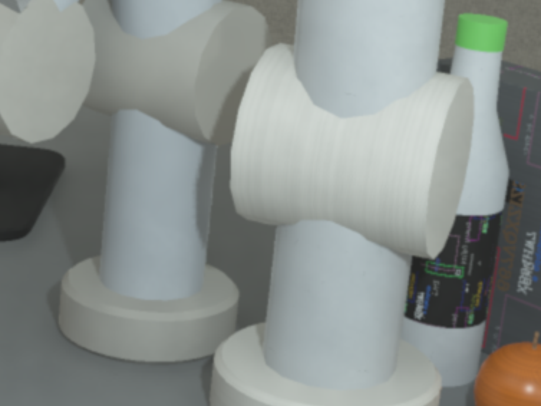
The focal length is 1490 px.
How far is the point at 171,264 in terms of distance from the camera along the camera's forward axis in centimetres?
93.0

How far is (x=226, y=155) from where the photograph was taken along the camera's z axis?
4.534ft

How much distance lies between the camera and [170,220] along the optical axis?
36.21 inches

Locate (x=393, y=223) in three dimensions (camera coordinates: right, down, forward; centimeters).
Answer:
(6.5, 1.1, 78.6)

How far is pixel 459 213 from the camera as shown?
2.957 feet

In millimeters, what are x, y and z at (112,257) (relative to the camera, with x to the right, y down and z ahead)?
(-98, 34, 938)

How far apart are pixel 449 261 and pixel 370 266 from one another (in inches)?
4.36

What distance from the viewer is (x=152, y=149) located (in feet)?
2.97

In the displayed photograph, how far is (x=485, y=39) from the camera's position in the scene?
0.88 m

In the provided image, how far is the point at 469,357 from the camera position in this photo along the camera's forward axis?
939 mm

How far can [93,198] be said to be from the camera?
1.22 m

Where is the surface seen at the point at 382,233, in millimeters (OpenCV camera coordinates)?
(60, 16, 798)

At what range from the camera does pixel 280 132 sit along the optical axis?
793 mm
